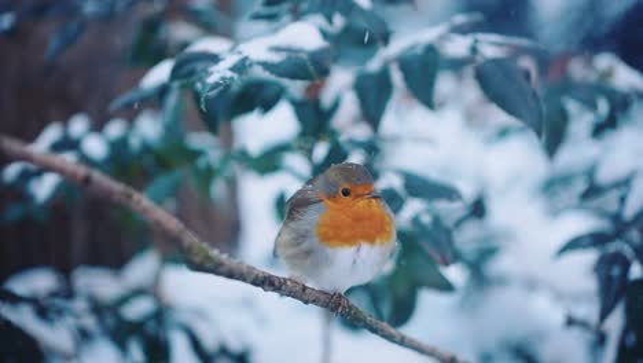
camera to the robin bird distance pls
Its depth is about 649 millimeters.
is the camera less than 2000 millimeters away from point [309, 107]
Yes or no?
yes
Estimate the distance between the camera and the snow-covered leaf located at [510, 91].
Somewhere near 675 millimeters.
